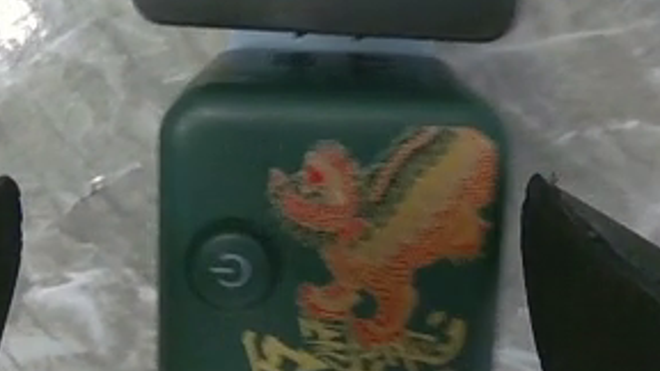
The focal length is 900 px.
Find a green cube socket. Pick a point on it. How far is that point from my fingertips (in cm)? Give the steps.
Where the fingertips would meet: pixel (264, 201), depth ≈ 14.9 cm
Green cube socket: pixel (333, 184), depth ≈ 14.1 cm
Ahead = object depth − fingertip depth = 14.1 − 14.9 = -0.8 cm
Right of the fingertips ≈ 1.1 cm
Down from the fingertips ≈ -0.4 cm
Total distance = √(ahead² + right² + down²) = √((-0.8)² + 1.1² + (-0.4)²) = 1.4 cm
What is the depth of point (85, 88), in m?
0.228
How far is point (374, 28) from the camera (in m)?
0.136
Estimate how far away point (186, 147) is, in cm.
14.2
